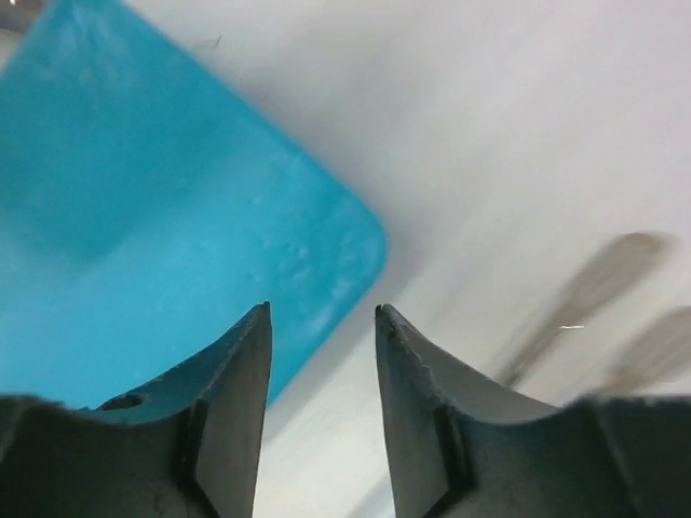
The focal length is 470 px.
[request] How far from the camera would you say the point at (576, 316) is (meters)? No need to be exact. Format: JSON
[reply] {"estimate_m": 0.29}
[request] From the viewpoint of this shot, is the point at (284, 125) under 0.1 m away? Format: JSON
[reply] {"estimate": false}
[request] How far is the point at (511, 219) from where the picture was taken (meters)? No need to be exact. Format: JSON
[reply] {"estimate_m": 0.28}
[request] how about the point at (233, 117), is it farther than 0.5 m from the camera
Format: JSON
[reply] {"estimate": false}
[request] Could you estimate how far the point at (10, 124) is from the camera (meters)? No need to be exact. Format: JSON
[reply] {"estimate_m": 0.20}
